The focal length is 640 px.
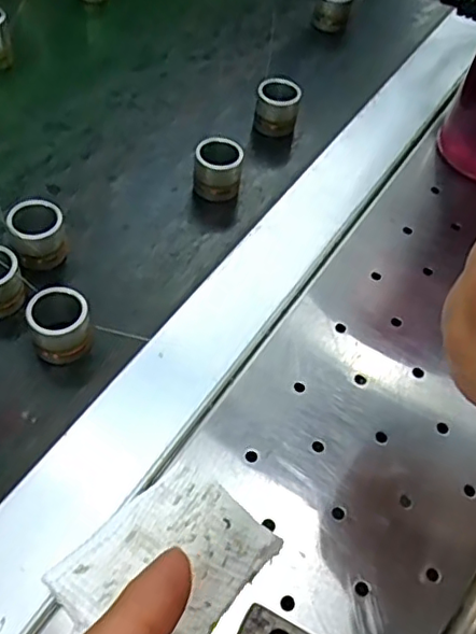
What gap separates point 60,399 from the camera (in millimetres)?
262

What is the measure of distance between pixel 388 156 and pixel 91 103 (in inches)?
7.01

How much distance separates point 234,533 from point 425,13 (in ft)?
1.461

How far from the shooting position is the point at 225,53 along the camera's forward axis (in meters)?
0.445

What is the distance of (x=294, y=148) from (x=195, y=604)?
10.39 inches

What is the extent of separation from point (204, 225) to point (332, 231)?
0.216ft

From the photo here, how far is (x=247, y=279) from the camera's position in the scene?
0.300 metres

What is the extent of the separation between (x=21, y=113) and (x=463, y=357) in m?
0.303

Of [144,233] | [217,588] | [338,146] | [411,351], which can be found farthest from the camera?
[338,146]

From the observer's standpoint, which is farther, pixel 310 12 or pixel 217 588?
pixel 310 12

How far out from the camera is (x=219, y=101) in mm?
404

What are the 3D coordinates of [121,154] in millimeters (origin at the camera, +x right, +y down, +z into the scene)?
(-66, -92, 360)

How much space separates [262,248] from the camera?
0.312 m

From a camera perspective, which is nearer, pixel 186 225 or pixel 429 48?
pixel 186 225

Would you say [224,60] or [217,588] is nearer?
[217,588]

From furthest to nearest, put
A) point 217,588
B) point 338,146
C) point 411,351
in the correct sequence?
1. point 338,146
2. point 411,351
3. point 217,588

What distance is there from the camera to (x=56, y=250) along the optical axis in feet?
0.967

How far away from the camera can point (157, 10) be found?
48.7 cm

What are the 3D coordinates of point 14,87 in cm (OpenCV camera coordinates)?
(-13.7, -14.0, 39.0)

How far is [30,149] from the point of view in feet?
1.158

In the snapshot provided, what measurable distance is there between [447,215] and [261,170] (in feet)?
0.339

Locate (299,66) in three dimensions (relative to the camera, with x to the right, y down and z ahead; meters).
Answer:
(0.041, -0.169, 0.437)

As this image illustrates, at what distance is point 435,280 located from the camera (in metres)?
0.315
